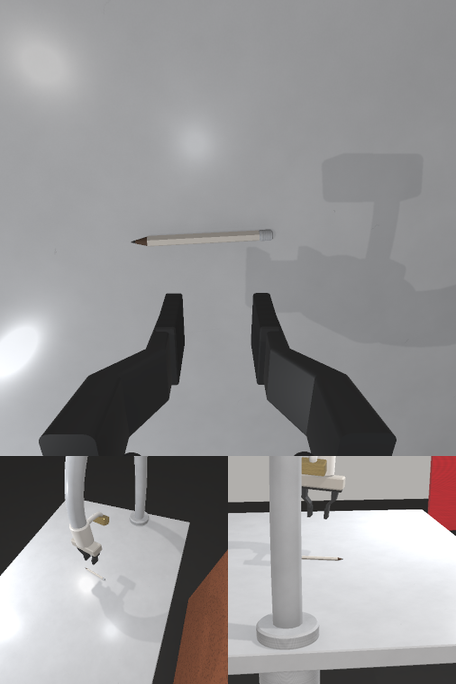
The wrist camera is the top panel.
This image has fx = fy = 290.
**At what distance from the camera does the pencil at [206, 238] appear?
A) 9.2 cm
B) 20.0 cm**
B) 20.0 cm

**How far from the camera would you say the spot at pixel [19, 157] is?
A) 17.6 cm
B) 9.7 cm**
A) 17.6 cm

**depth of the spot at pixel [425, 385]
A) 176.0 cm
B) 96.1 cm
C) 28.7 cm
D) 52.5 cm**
C) 28.7 cm

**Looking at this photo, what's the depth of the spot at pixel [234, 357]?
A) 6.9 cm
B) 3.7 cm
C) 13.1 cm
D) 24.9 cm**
D) 24.9 cm

